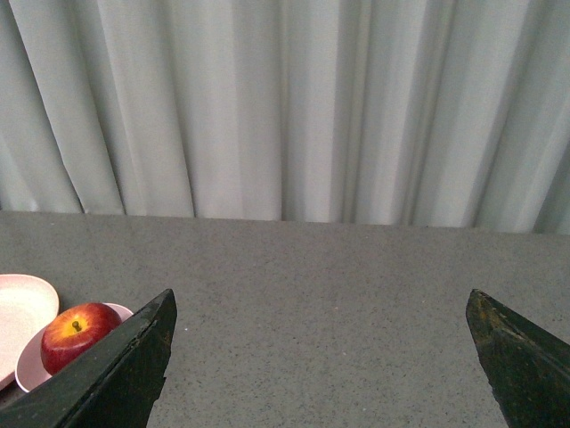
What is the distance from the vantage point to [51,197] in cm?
70.7

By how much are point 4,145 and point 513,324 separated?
821 millimetres

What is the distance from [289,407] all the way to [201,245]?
1.093ft

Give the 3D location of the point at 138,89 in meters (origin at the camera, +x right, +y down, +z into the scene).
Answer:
(-0.235, -0.206, 0.563)

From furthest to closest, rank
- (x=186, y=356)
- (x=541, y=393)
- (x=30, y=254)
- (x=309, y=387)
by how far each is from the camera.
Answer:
(x=30, y=254) > (x=186, y=356) > (x=309, y=387) > (x=541, y=393)

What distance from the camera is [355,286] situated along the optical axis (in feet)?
1.742

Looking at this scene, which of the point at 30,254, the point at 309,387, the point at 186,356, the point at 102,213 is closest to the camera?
the point at 309,387

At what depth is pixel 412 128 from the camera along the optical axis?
23.88 inches

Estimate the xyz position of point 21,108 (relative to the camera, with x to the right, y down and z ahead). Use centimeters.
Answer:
(-45.1, -18.8, 60.0)

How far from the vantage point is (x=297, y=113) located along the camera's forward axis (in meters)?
0.616

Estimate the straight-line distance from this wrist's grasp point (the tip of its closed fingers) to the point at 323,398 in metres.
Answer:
0.329

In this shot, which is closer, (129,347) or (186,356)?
(129,347)

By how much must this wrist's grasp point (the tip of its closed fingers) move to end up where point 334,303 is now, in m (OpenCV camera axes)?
(0.061, 0.098, 0.401)

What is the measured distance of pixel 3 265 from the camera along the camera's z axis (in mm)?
585

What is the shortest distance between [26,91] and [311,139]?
0.487m

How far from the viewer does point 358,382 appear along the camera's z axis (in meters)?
0.395

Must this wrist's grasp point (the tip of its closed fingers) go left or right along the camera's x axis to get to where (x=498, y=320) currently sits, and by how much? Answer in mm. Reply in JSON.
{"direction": "right", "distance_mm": 44}

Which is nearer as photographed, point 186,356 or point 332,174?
point 186,356

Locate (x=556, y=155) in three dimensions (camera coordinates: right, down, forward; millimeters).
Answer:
(460, -107, 597)

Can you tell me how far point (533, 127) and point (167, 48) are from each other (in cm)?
62.1

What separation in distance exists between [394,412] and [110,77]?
62.7 cm

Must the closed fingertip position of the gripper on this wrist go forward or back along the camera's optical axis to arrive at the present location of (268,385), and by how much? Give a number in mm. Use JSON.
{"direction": "forward", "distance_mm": 292}

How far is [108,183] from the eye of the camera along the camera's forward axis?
67.7cm

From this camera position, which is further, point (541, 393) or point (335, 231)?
point (335, 231)

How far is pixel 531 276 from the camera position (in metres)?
0.553

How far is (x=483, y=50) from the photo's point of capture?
54.2 centimetres

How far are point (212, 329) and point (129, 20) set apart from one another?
0.455m
